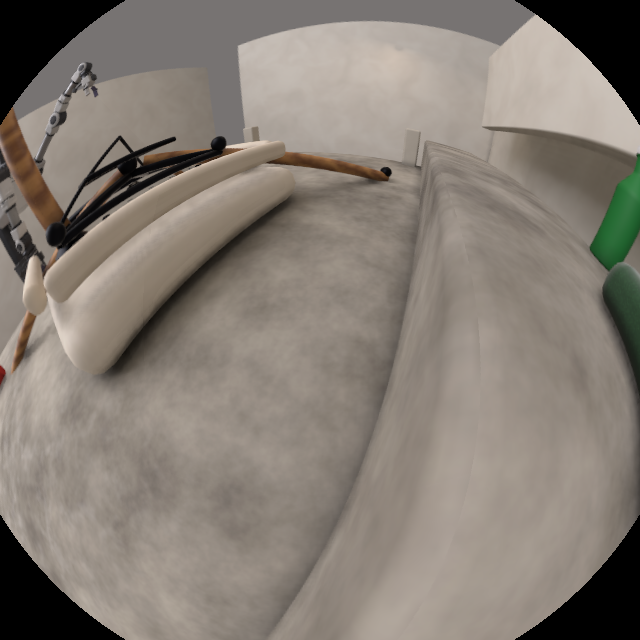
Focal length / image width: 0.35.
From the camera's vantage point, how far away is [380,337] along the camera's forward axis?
29.0 centimetres

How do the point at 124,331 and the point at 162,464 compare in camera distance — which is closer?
the point at 162,464

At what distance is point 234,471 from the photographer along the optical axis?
0.184m

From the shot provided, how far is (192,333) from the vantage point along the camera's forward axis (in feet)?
0.976

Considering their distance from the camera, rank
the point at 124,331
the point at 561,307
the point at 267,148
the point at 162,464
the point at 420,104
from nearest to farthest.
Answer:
the point at 561,307
the point at 162,464
the point at 124,331
the point at 267,148
the point at 420,104

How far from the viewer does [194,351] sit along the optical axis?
0.912ft

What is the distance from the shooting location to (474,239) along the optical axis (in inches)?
4.74

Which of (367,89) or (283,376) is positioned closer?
(283,376)

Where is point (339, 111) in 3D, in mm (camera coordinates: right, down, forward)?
(210, -2242, 1687)

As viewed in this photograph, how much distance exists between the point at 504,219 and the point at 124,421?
0.511 m

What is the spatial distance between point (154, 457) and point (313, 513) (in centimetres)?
19.2

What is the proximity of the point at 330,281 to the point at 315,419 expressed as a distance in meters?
0.218

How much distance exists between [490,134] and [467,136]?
26.3 cm

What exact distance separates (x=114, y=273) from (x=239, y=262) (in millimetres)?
233

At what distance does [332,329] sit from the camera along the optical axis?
0.983 feet

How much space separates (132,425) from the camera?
20.1 cm

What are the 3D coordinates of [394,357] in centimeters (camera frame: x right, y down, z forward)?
(9.3, 4.7, 27.0)

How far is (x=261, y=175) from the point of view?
0.473 meters

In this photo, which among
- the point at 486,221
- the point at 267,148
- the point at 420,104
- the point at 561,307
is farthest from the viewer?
the point at 420,104

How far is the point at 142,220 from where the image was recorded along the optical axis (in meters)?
0.228

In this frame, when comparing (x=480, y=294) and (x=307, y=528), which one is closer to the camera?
(x=480, y=294)

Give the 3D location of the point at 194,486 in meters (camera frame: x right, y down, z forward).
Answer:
(-0.133, 0.177, 0.167)

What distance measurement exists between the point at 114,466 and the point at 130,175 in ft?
1.943
